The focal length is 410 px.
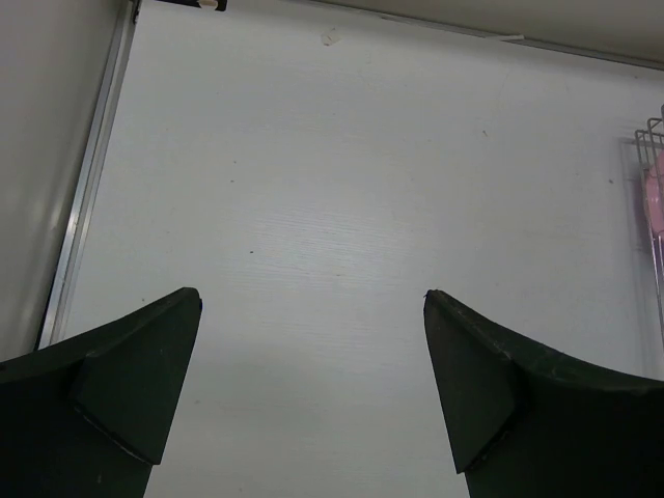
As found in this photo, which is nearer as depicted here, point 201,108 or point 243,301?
point 243,301

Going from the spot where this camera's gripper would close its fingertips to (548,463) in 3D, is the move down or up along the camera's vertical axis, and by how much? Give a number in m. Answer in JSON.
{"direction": "down", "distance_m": 0.018}

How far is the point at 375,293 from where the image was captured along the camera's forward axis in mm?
509

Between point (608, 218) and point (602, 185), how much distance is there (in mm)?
52

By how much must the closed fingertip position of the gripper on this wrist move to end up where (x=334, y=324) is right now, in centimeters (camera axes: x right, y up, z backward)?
(1.8, -6.9, -34.4)

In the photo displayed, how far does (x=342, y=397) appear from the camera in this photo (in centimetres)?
47.4

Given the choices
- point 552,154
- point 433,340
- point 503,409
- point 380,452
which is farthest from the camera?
point 552,154

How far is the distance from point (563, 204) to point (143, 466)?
2.048ft

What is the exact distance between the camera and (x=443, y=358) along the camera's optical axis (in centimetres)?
12.4

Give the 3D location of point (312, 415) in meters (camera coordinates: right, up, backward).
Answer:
(-0.013, -0.186, -0.465)

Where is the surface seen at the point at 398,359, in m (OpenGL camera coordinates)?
(0.091, -0.129, -0.494)

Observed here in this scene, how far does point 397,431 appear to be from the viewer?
1.554ft

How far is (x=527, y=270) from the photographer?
1.788 feet

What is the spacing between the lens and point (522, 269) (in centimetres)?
54.4

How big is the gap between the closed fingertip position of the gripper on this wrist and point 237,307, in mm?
350

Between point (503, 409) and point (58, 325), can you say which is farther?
point (58, 325)

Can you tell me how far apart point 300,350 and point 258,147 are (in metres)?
0.263

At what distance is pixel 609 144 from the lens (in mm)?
615

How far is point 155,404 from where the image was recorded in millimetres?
114

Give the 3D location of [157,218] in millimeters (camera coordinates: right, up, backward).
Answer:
(-203, 42, -494)

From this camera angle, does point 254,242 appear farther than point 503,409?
Yes

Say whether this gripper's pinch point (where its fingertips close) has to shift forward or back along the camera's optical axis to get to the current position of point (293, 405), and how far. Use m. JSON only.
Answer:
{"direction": "forward", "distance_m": 0.315}

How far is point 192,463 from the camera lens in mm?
437

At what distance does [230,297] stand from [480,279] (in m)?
0.320

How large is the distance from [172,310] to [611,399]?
112 mm

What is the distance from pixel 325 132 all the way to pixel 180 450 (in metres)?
0.425

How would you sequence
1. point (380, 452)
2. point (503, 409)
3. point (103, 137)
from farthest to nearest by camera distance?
1. point (103, 137)
2. point (380, 452)
3. point (503, 409)
